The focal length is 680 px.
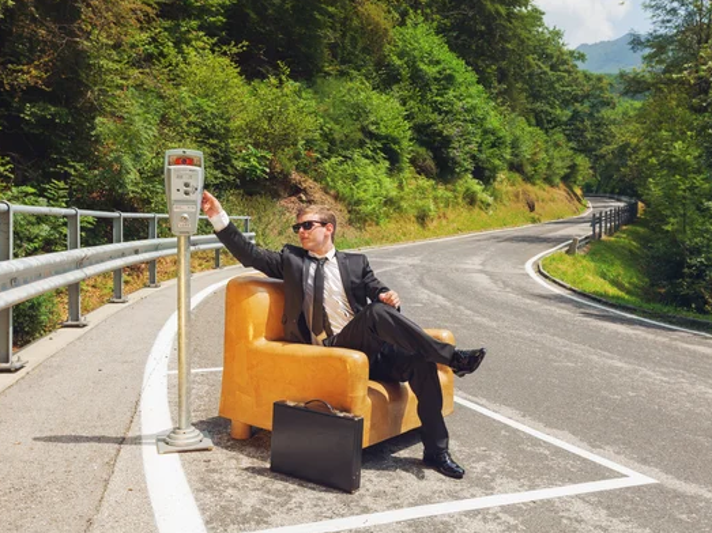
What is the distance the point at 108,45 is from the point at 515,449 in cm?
1391

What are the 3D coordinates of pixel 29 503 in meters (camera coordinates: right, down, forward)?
(-1.56, 1.14, 3.30)

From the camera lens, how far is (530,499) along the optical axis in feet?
12.0

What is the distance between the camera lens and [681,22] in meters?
38.3

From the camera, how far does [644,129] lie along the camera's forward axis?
40.3m

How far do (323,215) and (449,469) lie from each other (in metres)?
1.85

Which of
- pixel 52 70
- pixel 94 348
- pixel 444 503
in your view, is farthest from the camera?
pixel 52 70

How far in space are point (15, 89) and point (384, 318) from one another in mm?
13396

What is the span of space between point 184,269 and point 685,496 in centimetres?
324

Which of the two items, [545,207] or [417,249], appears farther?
[545,207]

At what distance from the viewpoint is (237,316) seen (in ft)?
14.5

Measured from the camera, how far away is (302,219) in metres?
4.60

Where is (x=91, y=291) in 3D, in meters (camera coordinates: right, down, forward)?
(-4.53, 0.43, 11.78)

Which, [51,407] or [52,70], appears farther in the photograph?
[52,70]

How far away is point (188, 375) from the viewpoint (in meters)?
4.24

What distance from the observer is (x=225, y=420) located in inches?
192

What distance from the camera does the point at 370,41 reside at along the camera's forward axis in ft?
121

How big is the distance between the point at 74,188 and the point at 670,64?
34.8 meters

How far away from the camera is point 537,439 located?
4.76 m

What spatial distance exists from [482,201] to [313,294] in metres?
36.5

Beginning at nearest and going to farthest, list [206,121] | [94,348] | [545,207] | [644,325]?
[94,348]
[644,325]
[206,121]
[545,207]

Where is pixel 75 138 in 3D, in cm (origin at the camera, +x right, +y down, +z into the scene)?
(-623, -286, 1527)

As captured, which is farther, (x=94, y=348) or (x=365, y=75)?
(x=365, y=75)
